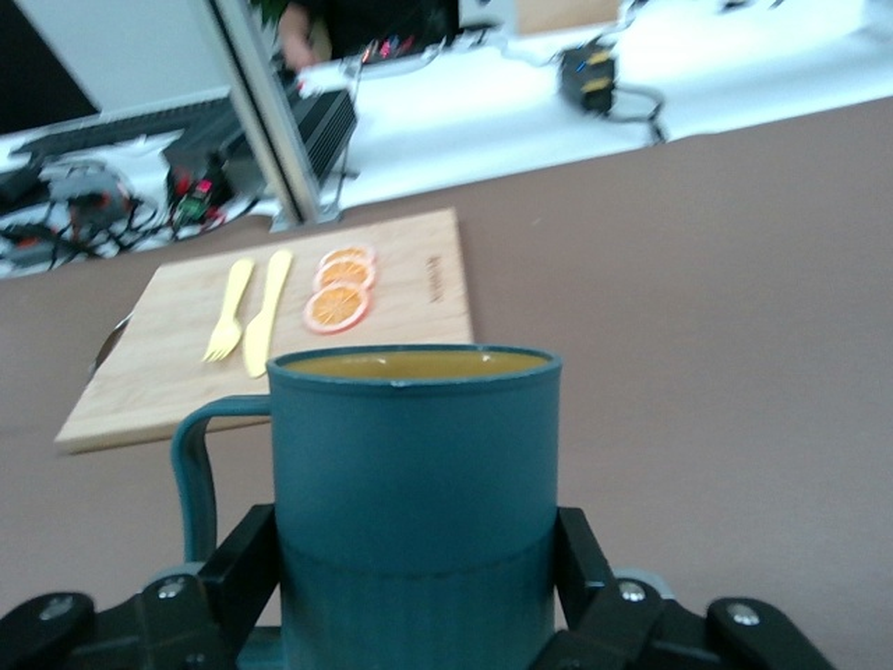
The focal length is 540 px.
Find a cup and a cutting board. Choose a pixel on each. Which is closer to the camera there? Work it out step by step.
Cup: at (416, 450), depth: about 10.9 cm
Cutting board: at (154, 380), depth: about 44.5 cm
Compare the depths: 10.9 < 44.5
Closer: cup
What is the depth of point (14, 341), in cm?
55.9
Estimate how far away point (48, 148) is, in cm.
104.4
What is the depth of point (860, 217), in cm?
46.1
